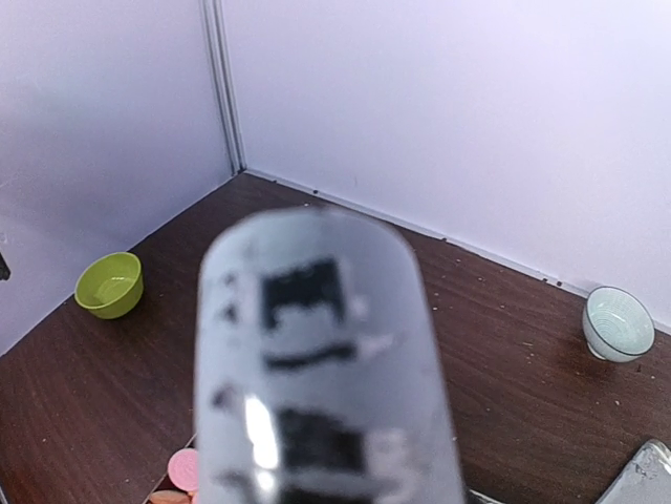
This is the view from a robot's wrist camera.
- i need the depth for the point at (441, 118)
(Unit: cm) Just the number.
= 47.3
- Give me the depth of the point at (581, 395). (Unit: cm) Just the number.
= 33.8
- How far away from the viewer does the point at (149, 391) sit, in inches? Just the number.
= 14.3
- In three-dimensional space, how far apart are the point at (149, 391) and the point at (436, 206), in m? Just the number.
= 0.496
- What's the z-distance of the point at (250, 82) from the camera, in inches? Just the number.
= 24.8
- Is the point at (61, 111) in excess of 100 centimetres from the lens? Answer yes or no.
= No
